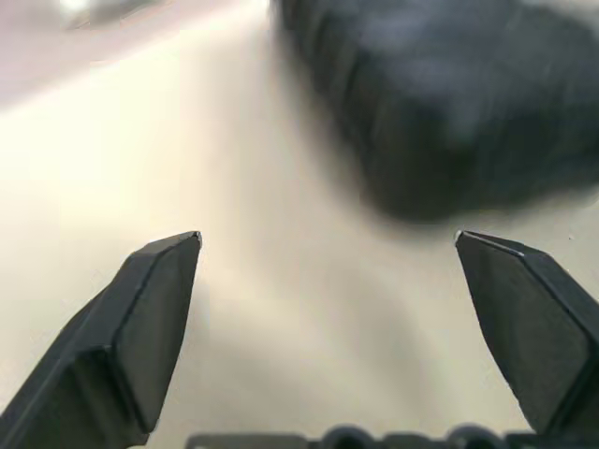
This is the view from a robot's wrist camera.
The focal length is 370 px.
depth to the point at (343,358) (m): 0.117
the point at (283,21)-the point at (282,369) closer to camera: point at (282,369)
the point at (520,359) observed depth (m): 0.073
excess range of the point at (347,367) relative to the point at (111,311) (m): 0.052
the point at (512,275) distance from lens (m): 0.077
